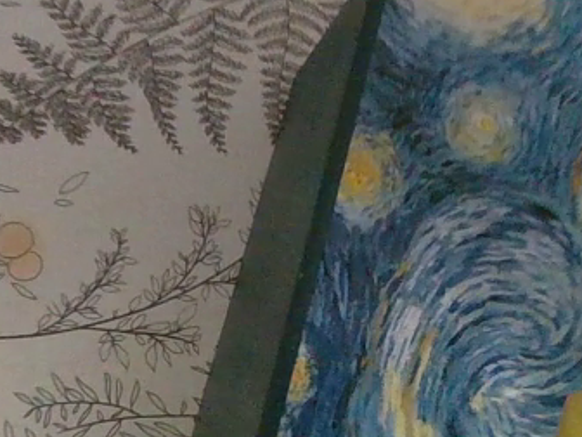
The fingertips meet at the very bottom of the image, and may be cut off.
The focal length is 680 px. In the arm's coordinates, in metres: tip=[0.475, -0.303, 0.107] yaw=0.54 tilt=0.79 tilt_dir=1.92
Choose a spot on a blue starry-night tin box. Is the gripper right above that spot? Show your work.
Blue starry-night tin box: at (501, 224)
Spot straight below the gripper: (155, 425)
Offset right in the image ≈ 0.051 m
Offset up in the image ≈ 0.033 m
Image right, in the arm's axes = (cos(yaw), sin(yaw)) = (cos(0.54), sin(0.54)) = (0.858, 0.514)
Image up, in the arm's axes = (-sin(yaw), cos(yaw)) = (-0.514, 0.858)
Move = offset right × image right + offset up × image up = 0.051 × (0.858, 0.514) + 0.033 × (-0.514, 0.858) = (0.027, 0.055) m
Goal = tip + move = (0.475, -0.303) + (0.027, 0.055) = (0.502, -0.248) m
Length of the move = √(0.027² + 0.055²) = 0.061 m
Lined up (within 0.02 m)? 0.061 ≥ 0.02, so no
